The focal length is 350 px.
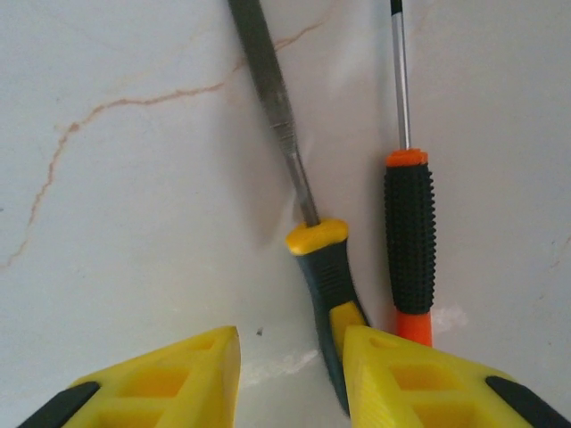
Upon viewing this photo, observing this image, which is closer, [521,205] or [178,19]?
[178,19]

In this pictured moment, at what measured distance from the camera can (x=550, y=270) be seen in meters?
0.12

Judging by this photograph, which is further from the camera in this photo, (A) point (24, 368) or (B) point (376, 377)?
(A) point (24, 368)

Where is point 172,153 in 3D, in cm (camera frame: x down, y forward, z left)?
(-1.6, 9.1, 3.0)

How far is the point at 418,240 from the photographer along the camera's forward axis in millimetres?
97

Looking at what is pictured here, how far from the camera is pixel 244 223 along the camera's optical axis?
9.8cm

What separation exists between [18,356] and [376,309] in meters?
0.10

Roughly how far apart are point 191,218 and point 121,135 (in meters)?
0.03

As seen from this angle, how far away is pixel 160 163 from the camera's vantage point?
0.09 meters

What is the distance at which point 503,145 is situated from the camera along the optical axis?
10.8 centimetres

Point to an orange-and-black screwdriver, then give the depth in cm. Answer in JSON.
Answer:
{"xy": [409, 227], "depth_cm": 9.6}

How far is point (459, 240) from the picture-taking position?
0.11m

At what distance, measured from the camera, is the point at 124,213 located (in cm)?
9.2

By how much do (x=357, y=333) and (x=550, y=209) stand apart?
83mm

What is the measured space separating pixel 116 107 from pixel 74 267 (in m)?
0.04

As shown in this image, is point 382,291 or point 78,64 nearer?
point 78,64

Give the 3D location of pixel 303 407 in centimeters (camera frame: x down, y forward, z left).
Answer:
(6.2, 11.1, -0.6)

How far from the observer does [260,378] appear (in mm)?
107
